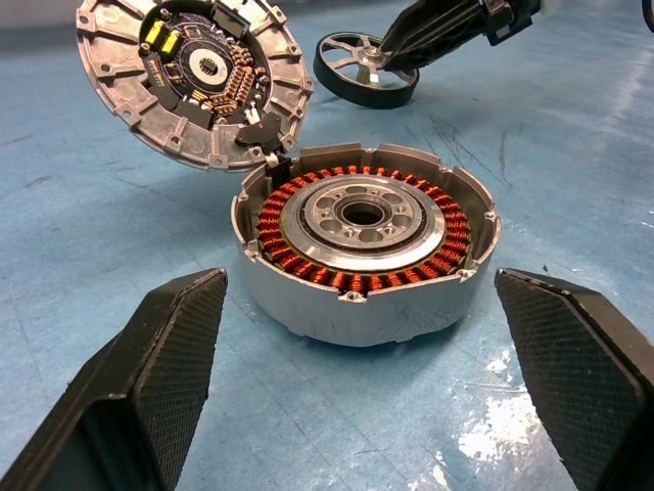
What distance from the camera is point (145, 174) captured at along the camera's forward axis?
228 mm

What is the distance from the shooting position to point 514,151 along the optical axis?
255mm

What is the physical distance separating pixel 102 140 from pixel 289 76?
150mm

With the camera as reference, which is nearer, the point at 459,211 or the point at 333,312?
the point at 333,312

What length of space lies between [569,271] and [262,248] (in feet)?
0.424

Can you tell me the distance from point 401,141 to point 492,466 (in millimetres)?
205

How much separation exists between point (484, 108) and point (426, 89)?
5.8cm

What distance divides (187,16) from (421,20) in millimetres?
164

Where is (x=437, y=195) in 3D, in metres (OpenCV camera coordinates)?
(0.047, -0.023, 0.164)

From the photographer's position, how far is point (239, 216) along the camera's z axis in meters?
0.148

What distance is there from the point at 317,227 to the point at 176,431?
0.087 m

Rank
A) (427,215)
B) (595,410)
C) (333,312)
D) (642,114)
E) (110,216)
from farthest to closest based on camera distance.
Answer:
(642,114) → (110,216) → (427,215) → (333,312) → (595,410)

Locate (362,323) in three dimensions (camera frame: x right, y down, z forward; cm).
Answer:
(1.1, 2.2, 12.1)

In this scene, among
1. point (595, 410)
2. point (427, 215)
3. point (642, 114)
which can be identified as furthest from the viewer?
point (642, 114)

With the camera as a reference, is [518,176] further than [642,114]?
No

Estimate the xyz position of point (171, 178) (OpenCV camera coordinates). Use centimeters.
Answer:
(-8.6, -4.1, 22.5)

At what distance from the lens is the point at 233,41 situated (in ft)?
0.575

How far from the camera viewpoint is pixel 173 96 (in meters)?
0.157

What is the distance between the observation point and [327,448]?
0.371ft

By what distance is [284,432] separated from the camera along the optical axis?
0.382ft

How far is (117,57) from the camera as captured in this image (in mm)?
144

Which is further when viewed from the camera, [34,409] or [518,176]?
[518,176]

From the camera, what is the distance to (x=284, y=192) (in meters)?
0.170
